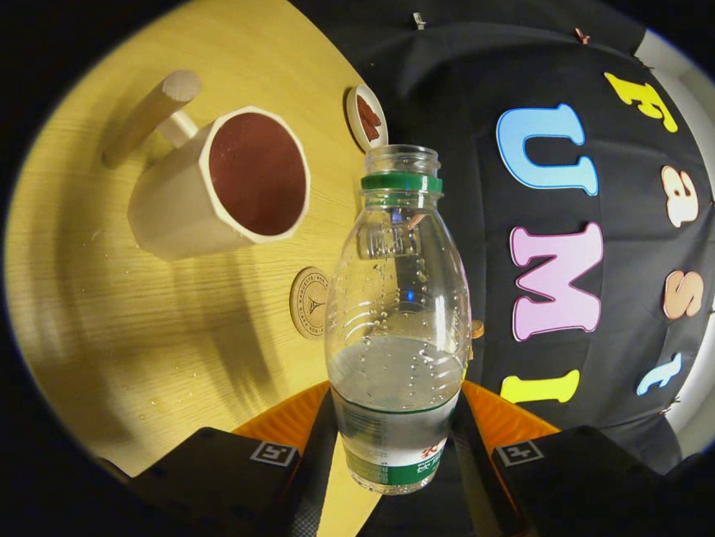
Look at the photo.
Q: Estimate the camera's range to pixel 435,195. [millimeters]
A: Roughly 94 millimeters
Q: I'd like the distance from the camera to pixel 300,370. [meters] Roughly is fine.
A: Roughly 0.27 meters
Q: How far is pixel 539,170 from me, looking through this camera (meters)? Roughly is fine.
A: Roughly 0.57 meters
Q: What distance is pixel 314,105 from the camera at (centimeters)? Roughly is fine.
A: Roughly 38 centimeters
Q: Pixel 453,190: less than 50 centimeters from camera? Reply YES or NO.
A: NO
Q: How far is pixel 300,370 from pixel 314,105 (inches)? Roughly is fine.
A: Roughly 18 inches
